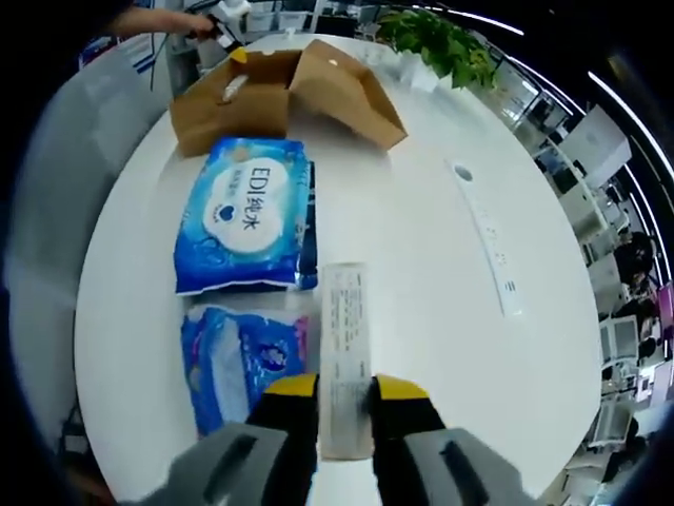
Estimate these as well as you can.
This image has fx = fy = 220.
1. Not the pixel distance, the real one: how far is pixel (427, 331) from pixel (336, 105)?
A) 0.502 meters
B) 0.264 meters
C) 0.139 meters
B
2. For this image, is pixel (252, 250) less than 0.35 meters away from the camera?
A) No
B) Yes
B
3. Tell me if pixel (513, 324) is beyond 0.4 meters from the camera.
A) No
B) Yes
A
